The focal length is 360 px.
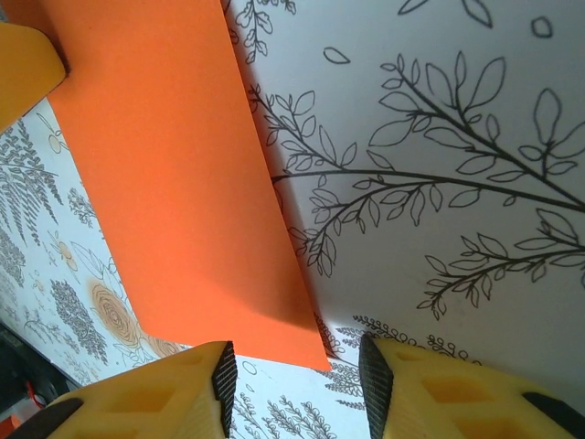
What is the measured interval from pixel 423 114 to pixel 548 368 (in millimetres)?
54

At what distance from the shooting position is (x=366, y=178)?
73mm

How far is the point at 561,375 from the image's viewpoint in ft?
0.220

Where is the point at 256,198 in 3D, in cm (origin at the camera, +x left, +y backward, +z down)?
(1.0, -9.3, -0.5)

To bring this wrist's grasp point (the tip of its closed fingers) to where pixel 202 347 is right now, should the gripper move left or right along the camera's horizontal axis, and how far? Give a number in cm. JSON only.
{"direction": "left", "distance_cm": 2.3}

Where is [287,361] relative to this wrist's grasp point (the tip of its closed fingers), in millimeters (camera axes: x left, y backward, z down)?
(4, -20, 10)

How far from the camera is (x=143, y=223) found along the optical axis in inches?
5.05

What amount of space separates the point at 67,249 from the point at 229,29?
0.161 meters

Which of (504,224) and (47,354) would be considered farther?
(47,354)

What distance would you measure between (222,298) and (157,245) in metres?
0.032

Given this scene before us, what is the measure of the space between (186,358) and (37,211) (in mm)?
162

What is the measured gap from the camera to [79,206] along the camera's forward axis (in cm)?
15.5

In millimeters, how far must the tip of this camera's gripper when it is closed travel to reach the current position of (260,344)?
28

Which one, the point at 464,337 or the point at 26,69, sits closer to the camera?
the point at 464,337

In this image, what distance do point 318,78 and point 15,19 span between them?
4.83 inches

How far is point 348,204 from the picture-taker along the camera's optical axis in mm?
78

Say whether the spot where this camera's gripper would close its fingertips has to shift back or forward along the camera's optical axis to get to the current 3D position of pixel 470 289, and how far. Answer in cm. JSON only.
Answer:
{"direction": "back", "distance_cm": 2.3}

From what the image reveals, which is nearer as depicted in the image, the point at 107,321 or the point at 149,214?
the point at 149,214

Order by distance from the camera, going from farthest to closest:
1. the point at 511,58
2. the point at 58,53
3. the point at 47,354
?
1. the point at 47,354
2. the point at 58,53
3. the point at 511,58

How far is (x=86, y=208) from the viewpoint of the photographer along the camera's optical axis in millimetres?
153

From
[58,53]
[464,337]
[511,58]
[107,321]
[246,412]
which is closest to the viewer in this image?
[511,58]

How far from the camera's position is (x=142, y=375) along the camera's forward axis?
2.79 inches

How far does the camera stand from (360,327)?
91mm

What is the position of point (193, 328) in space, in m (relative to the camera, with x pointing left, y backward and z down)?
(0.040, -0.140, 0.043)

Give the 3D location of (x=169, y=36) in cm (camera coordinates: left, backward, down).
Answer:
(3.1, -8.8, -4.5)

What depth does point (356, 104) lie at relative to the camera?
0.224 feet
